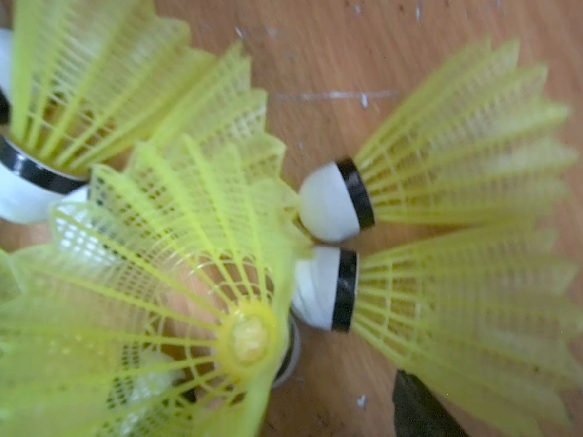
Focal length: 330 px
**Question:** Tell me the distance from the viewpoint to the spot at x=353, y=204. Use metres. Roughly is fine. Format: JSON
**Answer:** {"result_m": 0.12}

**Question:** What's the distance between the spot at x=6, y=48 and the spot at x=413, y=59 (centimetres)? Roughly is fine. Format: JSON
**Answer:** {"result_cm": 16}

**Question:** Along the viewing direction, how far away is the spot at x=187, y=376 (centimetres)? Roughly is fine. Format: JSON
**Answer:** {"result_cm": 11}

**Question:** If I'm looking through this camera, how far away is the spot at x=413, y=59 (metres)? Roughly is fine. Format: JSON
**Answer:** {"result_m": 0.16}

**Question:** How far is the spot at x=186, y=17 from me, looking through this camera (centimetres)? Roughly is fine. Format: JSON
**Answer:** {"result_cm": 14}

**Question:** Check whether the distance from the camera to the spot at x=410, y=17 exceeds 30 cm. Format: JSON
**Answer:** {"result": false}

